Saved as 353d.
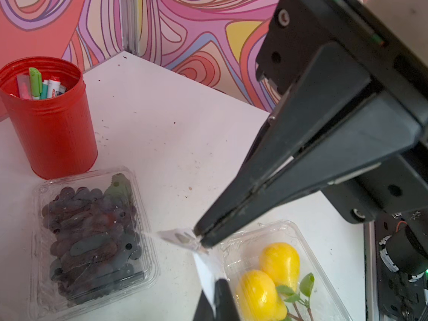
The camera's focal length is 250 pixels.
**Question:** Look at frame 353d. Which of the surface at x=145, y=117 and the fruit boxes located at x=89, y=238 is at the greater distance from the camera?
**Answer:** the surface at x=145, y=117

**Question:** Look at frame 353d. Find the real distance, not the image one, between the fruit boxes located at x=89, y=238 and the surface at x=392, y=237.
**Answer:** 462 mm

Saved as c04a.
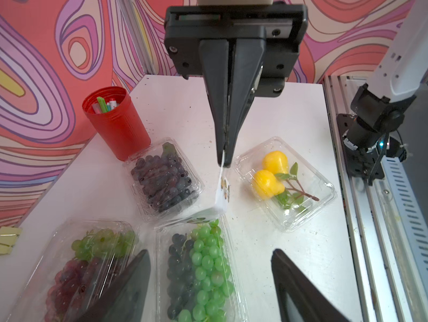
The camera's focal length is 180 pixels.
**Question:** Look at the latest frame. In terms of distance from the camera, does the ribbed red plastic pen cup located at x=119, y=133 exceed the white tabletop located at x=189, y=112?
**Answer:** nope

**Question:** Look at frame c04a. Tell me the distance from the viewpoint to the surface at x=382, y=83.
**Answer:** 330 mm

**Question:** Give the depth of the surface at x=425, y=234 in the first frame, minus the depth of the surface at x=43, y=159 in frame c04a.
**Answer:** -127 mm

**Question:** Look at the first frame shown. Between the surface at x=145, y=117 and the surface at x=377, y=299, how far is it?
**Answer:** 531 mm

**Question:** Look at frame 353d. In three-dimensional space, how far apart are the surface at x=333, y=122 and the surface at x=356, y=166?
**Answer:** 19 mm

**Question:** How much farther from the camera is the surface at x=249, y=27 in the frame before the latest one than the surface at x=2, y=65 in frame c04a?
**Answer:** 241 mm

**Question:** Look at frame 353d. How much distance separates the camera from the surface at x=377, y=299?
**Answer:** 398 mm

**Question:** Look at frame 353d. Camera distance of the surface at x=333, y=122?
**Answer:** 99 mm

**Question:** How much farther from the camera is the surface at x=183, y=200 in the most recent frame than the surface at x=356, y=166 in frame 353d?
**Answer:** 287 mm

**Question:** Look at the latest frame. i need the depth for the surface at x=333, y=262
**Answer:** 327 mm

